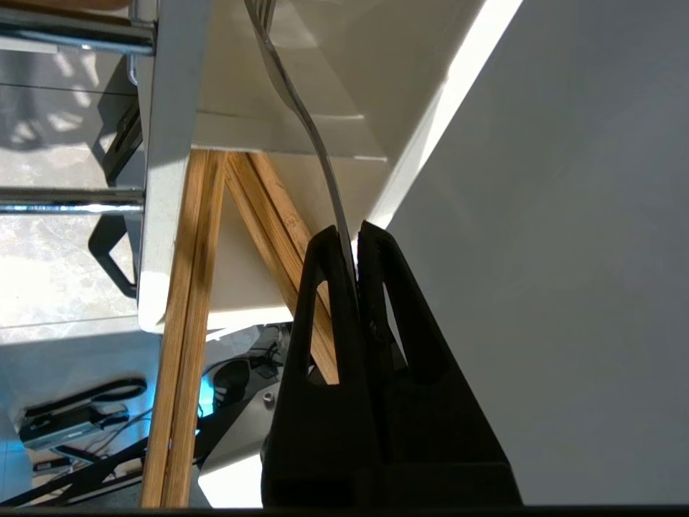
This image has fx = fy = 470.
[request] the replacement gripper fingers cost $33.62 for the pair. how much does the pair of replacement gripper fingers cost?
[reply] $33.62
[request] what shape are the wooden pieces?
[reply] long, thin and straight
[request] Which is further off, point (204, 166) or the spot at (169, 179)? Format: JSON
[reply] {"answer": "point (204, 166)"}
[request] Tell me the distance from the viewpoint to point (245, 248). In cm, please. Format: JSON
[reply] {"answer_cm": 19.6}
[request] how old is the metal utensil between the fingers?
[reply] can't tell from the photo
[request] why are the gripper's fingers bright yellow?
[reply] they're not yellow, they're black
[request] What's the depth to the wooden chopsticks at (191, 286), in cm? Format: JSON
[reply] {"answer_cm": 16.7}
